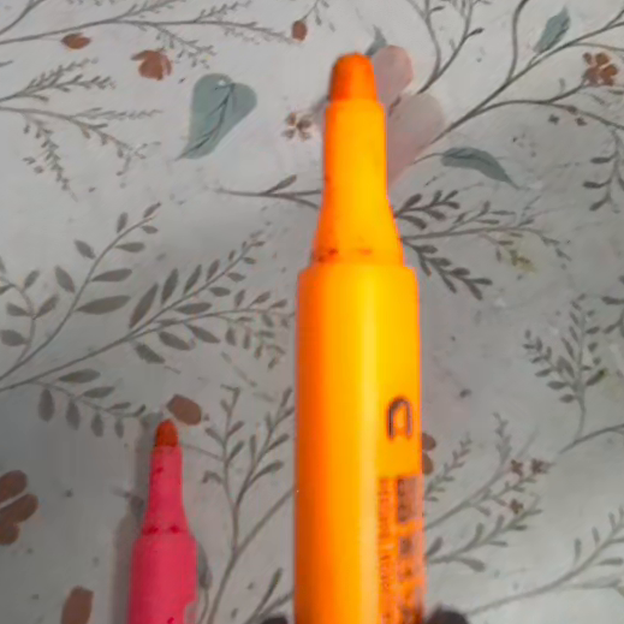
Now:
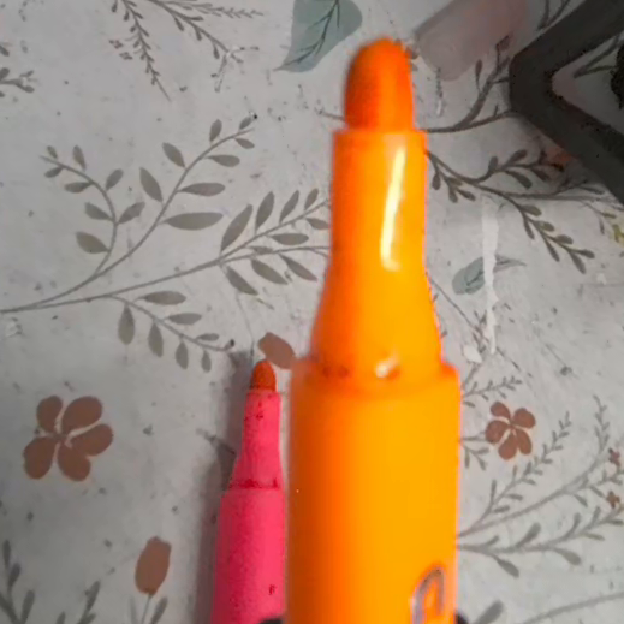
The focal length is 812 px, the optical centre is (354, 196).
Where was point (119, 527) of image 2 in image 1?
[45, 581]
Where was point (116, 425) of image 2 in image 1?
[39, 492]
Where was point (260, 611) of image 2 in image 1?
out of view
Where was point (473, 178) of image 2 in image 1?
hidden
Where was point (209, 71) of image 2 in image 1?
[115, 170]
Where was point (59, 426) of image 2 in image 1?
out of view
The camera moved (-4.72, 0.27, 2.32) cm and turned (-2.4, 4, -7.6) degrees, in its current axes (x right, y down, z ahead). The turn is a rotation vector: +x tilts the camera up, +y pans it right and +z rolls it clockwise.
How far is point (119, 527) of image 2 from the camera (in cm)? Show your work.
Same point in image 1: (45, 581)
Lens distortion: small, but non-square pixels can throw off triangulation
Depth by eye ≈ 15.9 cm
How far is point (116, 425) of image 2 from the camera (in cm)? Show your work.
Same point in image 1: (39, 492)
Lens distortion: small, but non-square pixels can throw off triangulation
Depth by eye ≈ 16.6 cm
